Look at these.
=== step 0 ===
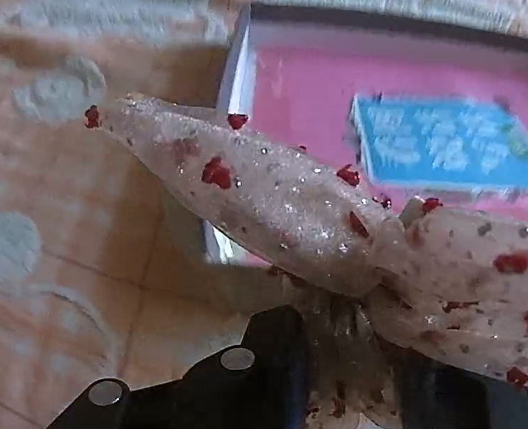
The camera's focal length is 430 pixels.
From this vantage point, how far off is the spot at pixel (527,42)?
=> 30.4cm
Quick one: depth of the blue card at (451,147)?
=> 25.1cm
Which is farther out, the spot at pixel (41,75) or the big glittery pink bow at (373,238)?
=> the spot at pixel (41,75)
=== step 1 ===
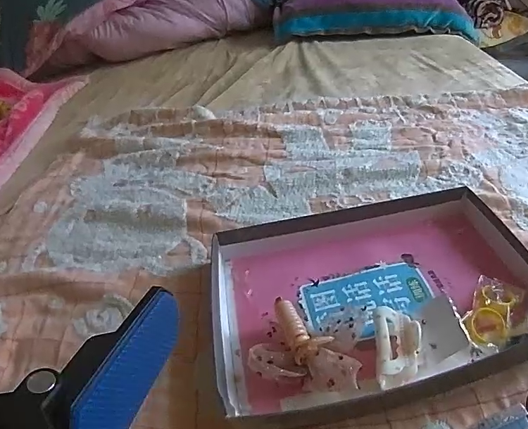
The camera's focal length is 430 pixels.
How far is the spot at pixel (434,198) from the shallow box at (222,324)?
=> 28.1cm
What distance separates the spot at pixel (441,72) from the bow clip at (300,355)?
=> 81.0cm
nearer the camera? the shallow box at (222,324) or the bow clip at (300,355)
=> the bow clip
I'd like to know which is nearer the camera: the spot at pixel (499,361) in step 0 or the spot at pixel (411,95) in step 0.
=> the spot at pixel (499,361) in step 0
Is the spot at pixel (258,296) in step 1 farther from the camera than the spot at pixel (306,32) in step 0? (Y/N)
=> Y
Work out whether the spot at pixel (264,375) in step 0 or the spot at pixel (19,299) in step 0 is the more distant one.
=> the spot at pixel (19,299) in step 0
